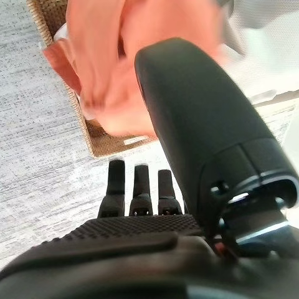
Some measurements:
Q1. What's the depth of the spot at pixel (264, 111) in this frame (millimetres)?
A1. 1091 millimetres

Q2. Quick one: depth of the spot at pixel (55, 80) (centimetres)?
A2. 62.7 centimetres

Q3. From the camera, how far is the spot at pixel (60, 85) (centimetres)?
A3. 63.9 centimetres

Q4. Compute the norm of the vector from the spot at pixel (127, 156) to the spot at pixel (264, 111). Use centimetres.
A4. 82.7 centimetres

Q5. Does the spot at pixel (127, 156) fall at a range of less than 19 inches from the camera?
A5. No

